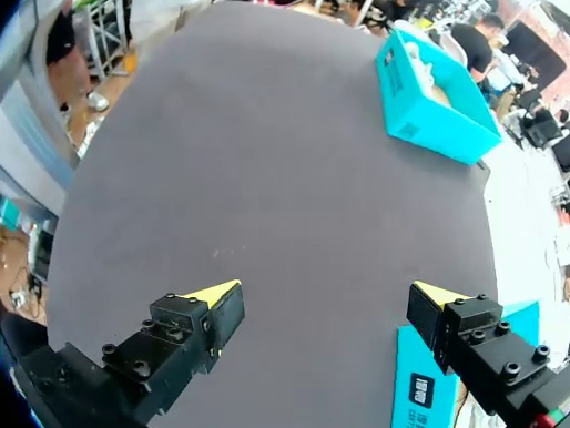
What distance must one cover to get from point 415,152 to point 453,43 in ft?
5.263

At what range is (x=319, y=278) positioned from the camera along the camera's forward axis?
0.344 metres

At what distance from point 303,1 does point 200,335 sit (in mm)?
2771

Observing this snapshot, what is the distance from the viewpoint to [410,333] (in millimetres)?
294

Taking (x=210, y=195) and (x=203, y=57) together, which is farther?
(x=203, y=57)

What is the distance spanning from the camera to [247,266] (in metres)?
0.334

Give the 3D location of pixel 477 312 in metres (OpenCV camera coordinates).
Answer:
(0.065, 0.037, 0.056)

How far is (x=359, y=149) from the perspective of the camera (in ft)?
1.451

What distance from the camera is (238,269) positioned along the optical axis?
1.084 ft

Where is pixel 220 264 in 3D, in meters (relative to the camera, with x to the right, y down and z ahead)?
(-0.096, 0.073, 0.328)

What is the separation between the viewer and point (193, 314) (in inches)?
2.94

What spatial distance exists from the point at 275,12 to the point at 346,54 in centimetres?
34.7

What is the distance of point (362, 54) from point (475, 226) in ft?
2.030

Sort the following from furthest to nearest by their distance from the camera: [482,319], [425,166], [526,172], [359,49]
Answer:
1. [526,172]
2. [359,49]
3. [425,166]
4. [482,319]

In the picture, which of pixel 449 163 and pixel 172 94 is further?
pixel 449 163

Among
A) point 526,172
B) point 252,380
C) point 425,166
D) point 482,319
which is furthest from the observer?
point 526,172

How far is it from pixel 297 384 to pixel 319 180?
1.112ft

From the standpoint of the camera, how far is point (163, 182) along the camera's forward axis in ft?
1.162

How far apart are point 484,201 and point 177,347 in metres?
0.710

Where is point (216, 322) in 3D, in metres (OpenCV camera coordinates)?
(-0.031, 0.046, 0.091)

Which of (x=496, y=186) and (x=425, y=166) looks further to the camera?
(x=496, y=186)

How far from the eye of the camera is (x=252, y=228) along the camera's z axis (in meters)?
0.354

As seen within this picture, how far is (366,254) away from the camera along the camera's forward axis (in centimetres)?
36.8
